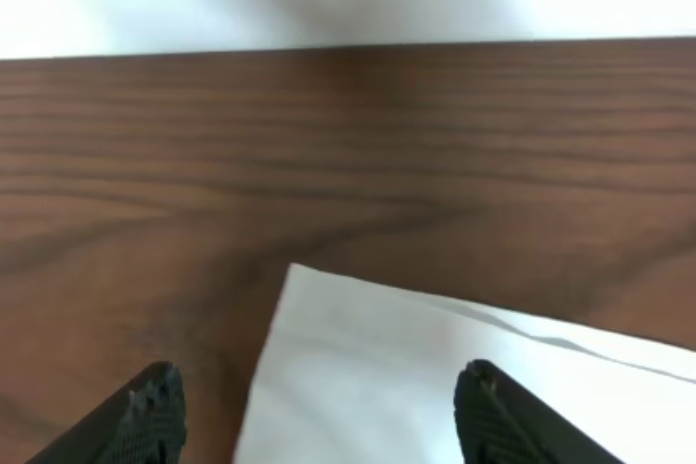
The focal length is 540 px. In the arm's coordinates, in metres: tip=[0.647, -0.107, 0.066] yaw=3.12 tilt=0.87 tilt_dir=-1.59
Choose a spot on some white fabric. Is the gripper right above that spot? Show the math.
White fabric: pixel (348, 433)
Where the gripper would land: (316, 406)
Error right in the image ≈ 0.009 m
Error up in the image ≈ -0.007 m
Image right, in the arm's axes = (cos(yaw), sin(yaw)) = (cos(3.12), sin(3.12)) = (-1.000, 0.022)
Image up, in the arm's axes = (-sin(yaw), cos(yaw)) = (-0.022, -1.000)
Move = error right × image right + error up × image up = 0.009 × (-1.000, 0.022) + (-0.007) × (-0.022, -1.000) = (-0.009, 0.007) m
New position = tip + move = (0.647, -0.107) + (-0.009, 0.007) = (0.638, -0.100) m
Length of the move = √((-0.009)² + 0.007²) = 0.011 m
Lined up (within 0.02 m)? 0.011 < 0.02, so yes
